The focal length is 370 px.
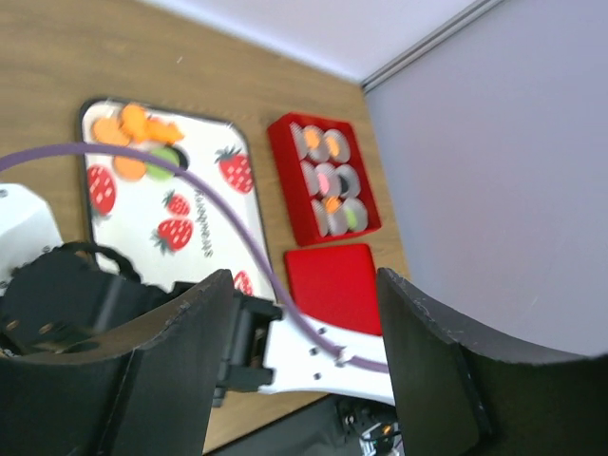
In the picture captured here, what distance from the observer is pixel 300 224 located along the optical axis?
0.684 meters

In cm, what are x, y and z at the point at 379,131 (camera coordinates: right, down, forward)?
(20.6, -28.4, 105.9)

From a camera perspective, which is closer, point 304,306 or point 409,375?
point 409,375

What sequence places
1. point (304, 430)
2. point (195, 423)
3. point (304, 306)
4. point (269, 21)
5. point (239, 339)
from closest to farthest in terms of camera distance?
point (195, 423), point (239, 339), point (304, 430), point (304, 306), point (269, 21)

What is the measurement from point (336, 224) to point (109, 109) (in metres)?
0.441

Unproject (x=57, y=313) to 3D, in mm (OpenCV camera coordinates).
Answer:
(-157, 51, 230)

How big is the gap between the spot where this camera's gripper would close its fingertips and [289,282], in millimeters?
514

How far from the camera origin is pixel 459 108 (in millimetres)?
898

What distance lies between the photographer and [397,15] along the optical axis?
2.710ft

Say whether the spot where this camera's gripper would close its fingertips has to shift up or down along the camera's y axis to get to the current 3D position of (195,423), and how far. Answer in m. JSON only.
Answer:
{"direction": "down", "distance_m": 0.035}

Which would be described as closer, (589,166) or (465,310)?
(589,166)

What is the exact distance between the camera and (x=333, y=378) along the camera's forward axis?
1.124 ft

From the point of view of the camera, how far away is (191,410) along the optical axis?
0.098 meters

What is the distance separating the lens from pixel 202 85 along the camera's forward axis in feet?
2.129

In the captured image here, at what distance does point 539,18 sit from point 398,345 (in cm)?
94.0

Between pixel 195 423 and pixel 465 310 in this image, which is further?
pixel 465 310

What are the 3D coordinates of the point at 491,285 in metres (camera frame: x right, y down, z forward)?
(0.427, 0.126, 0.855)

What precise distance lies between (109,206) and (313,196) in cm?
37.1

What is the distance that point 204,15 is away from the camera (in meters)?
0.685

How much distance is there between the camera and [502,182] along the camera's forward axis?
0.834 metres

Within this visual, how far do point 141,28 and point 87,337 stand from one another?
1.807 ft

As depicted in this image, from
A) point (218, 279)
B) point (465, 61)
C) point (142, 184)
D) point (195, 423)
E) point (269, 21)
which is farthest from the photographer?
point (465, 61)

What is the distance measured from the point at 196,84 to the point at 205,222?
0.831 ft

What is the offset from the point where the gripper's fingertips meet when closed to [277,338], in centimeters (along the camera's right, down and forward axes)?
(-2.4, 7.6, 17.4)

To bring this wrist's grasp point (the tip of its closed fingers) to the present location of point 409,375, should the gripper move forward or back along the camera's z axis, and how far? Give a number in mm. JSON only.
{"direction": "back", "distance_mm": 46}

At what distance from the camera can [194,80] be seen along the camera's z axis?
63.8 cm

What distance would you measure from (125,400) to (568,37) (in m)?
0.973
